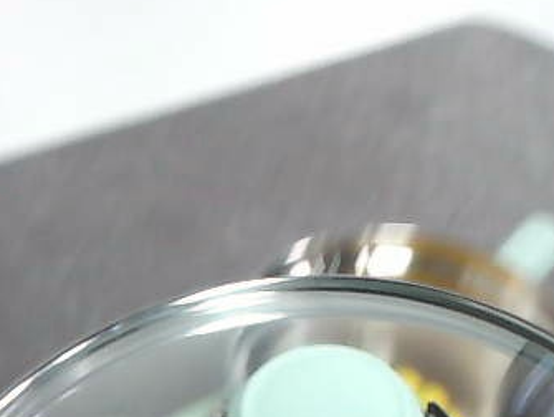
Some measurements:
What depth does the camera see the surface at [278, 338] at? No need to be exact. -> About 7 in
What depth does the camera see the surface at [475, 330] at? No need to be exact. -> About 7 in
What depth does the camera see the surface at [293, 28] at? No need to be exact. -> About 33 in
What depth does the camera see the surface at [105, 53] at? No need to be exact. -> About 28 in
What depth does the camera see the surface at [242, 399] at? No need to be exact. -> About 4 in
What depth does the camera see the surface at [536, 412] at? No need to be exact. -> About 7 in
